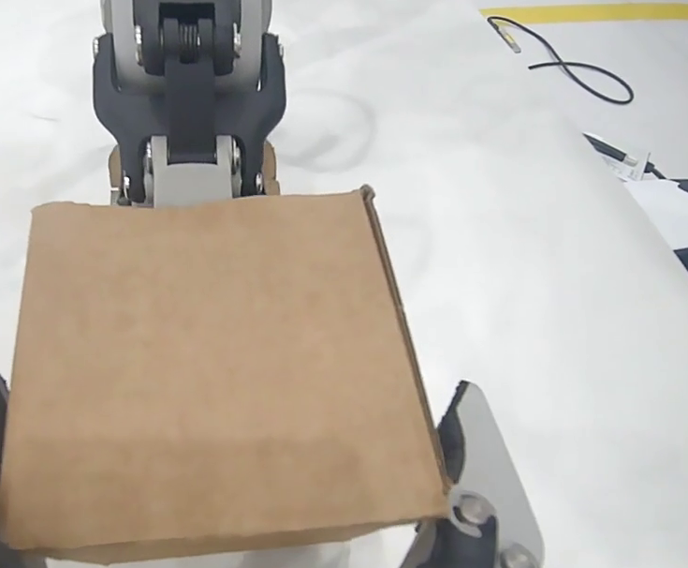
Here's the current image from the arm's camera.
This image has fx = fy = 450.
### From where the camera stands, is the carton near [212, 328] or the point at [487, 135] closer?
carton near [212, 328]

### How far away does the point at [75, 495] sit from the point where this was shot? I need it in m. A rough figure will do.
0.06

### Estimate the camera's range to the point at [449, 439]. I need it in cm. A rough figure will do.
10

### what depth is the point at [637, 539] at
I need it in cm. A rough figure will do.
17

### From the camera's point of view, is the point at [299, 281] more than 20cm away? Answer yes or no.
no

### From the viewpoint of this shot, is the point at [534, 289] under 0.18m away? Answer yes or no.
no

